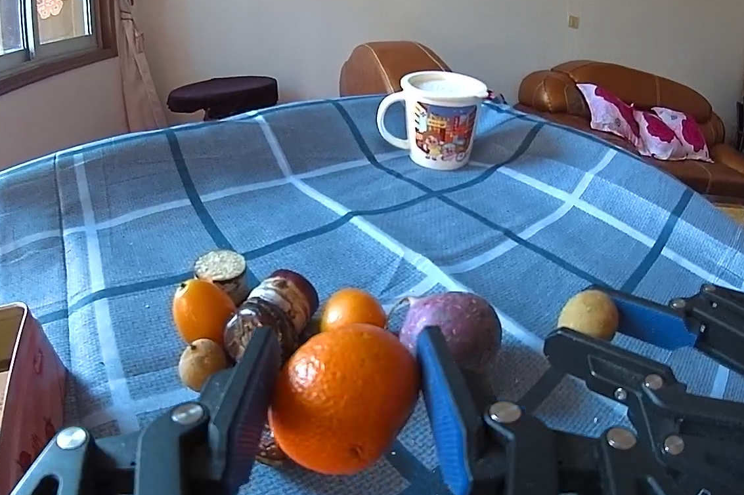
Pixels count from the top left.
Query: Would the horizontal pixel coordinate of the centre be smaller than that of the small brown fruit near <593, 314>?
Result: Yes
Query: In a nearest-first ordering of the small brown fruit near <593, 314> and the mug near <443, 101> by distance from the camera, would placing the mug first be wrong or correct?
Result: Wrong
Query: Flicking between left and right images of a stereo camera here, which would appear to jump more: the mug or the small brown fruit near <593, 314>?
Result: The small brown fruit
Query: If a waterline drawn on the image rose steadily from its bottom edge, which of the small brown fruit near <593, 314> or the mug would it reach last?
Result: The mug
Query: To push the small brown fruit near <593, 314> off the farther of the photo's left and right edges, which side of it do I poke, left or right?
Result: Right
